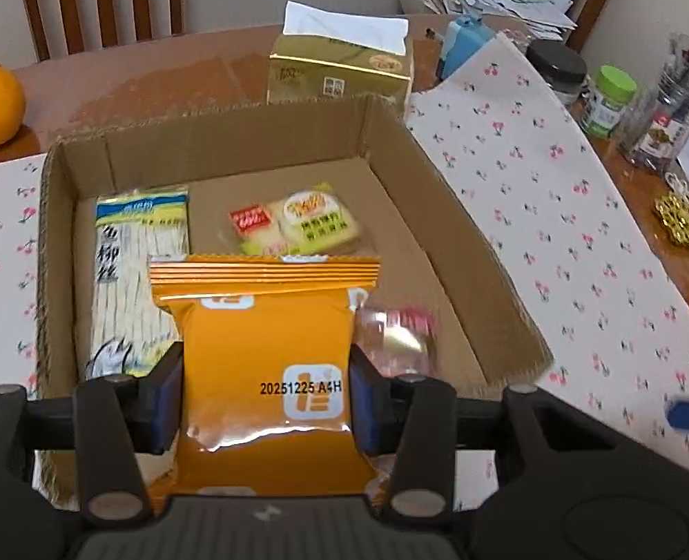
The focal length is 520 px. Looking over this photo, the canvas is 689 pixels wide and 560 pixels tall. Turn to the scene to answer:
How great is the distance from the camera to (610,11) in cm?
109.2

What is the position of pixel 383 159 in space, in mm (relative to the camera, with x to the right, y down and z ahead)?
(32, -94, 397)

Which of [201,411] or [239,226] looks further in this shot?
[239,226]

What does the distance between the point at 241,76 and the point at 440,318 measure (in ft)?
1.099

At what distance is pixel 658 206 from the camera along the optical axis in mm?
467

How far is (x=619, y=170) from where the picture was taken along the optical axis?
1.666 feet

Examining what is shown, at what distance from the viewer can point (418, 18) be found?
0.643 m

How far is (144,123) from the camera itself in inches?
12.93

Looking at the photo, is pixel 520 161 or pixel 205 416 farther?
pixel 520 161

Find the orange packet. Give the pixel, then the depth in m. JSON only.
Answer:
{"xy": [270, 363], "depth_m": 0.138}

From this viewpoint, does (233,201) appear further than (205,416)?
Yes

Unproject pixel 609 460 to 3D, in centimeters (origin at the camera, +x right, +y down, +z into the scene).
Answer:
(4.3, 2.9, 7.2)

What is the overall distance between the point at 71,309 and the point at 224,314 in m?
0.194

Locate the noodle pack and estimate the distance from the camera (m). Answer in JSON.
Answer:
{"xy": [135, 273], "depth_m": 0.303}

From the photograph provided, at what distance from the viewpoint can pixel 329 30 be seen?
0.467 meters

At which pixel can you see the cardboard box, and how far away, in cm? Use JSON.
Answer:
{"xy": [453, 225], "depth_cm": 32.8}

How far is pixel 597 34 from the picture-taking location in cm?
116.3

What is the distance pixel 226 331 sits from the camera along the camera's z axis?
141mm

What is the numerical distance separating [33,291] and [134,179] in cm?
11.3

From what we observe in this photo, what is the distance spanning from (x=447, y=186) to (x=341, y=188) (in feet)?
0.341
